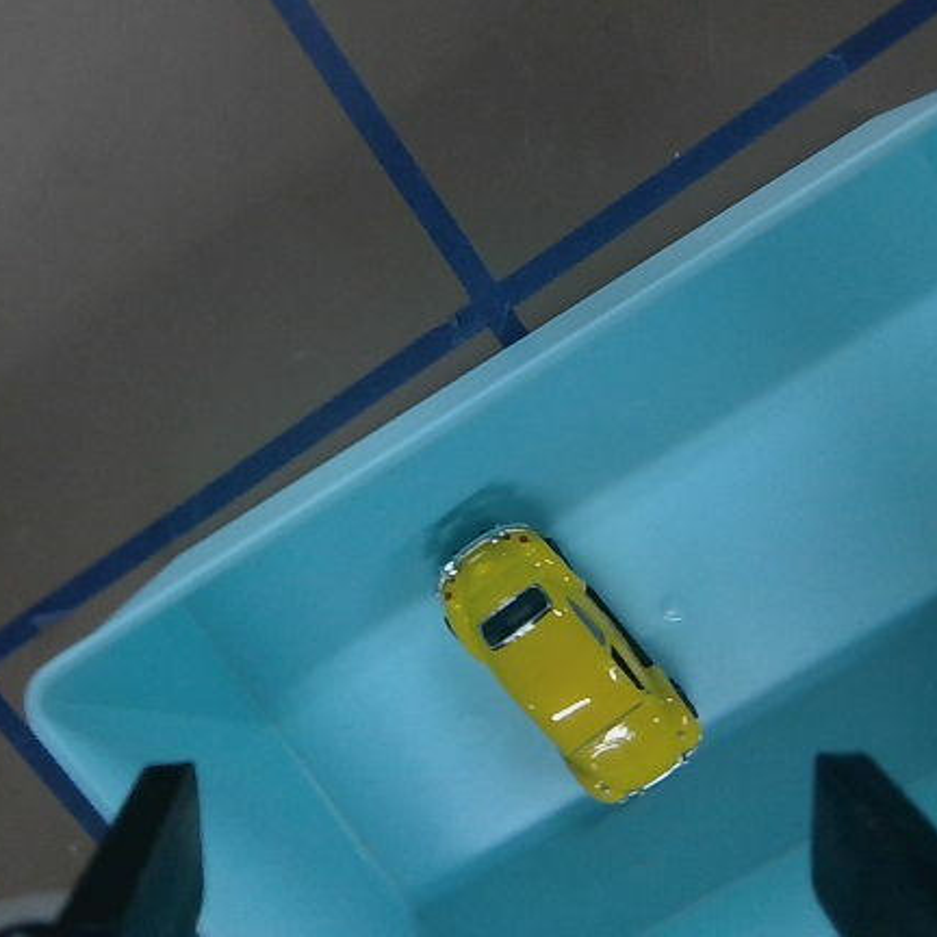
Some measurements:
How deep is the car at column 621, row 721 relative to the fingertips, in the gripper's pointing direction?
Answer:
17.5 centimeters or so.
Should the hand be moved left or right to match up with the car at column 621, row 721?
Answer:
Confirmed: right.
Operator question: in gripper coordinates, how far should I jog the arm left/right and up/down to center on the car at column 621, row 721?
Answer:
The gripper should go 5.3 centimeters right and 6.1 centimeters down.
